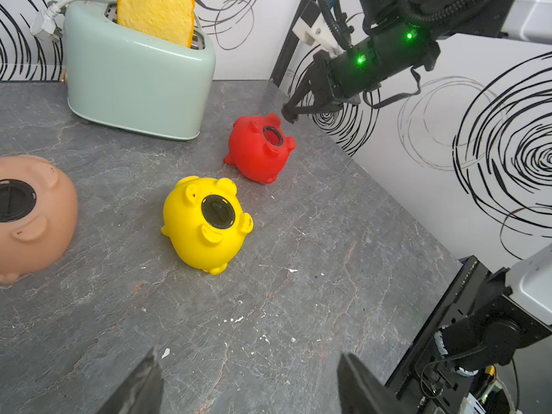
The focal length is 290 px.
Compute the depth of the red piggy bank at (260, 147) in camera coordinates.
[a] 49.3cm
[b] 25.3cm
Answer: a
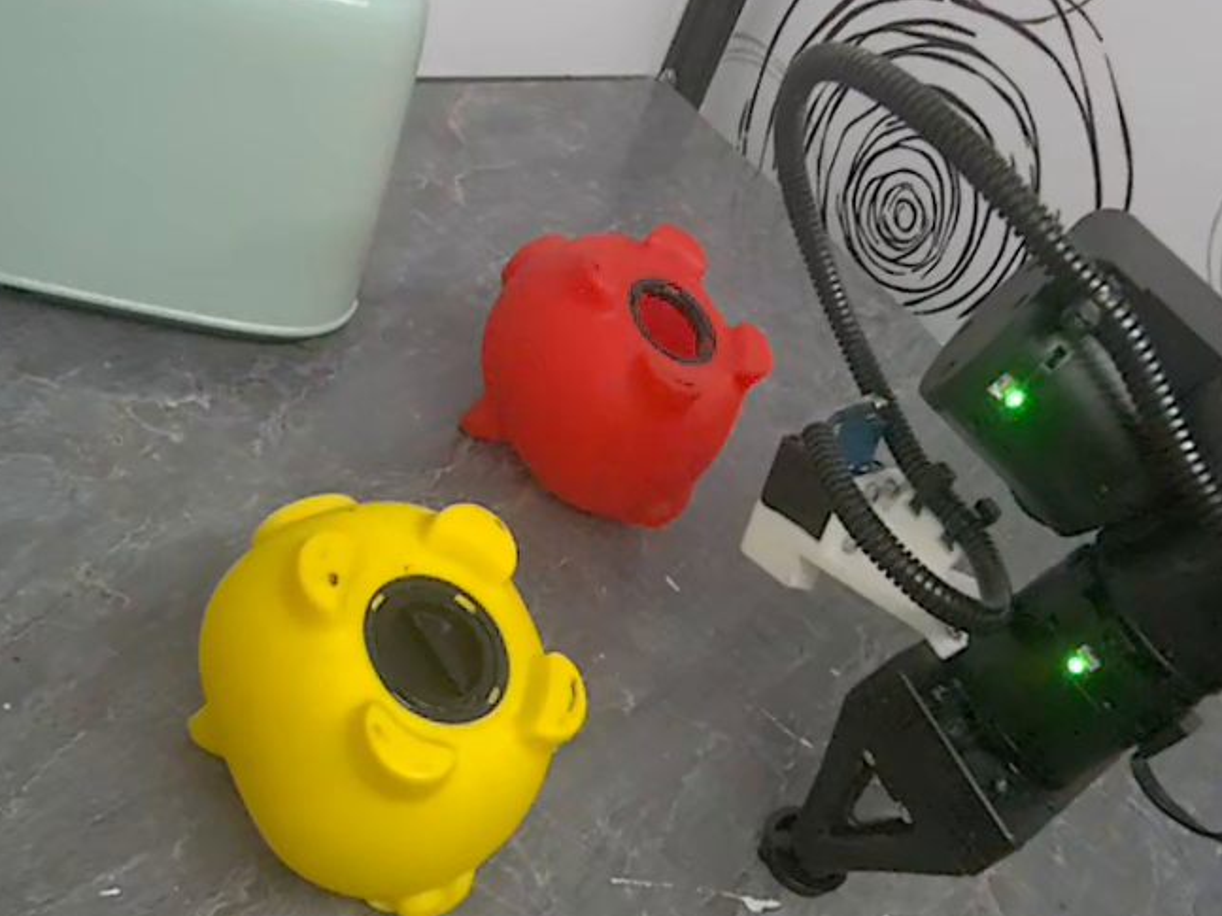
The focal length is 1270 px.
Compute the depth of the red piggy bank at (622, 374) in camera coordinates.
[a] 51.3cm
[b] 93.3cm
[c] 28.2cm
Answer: a
